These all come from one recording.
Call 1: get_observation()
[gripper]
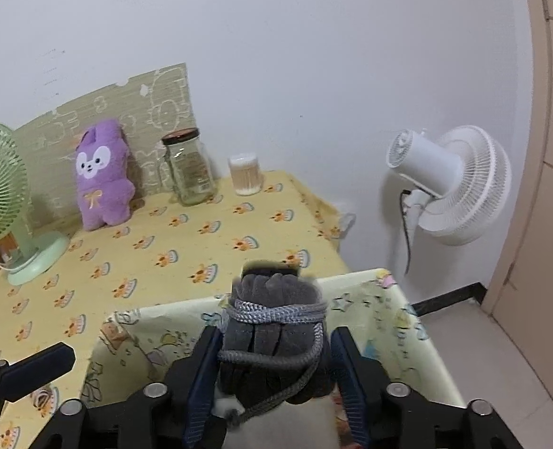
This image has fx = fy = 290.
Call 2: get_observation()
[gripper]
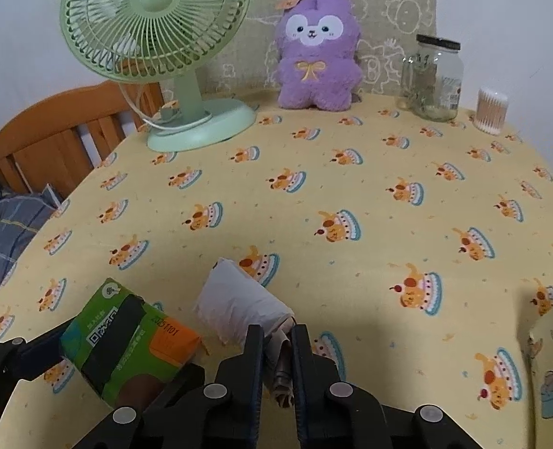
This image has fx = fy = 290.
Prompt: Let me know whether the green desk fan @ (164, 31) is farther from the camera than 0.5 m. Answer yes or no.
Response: No.

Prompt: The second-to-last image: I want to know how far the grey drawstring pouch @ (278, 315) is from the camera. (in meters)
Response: 0.101

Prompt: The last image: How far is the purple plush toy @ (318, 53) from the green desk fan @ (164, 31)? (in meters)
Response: 0.234

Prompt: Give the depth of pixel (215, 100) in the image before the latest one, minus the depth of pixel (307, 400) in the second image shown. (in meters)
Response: 0.507

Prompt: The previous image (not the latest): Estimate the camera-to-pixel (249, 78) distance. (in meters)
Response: 0.569

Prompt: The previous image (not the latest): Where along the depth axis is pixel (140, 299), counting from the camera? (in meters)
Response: 0.334

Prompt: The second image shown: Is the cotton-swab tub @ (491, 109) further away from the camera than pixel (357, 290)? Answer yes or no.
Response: Yes.

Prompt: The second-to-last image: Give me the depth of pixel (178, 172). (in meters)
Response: 0.522

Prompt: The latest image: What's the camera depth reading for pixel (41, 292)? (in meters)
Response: 0.208

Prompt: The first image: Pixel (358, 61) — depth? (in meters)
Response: 0.584

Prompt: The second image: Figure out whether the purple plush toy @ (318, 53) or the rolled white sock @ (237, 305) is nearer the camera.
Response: rolled white sock

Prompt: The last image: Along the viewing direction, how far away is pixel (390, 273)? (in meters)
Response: 0.190

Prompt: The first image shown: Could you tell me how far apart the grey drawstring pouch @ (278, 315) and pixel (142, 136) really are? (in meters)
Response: 0.608

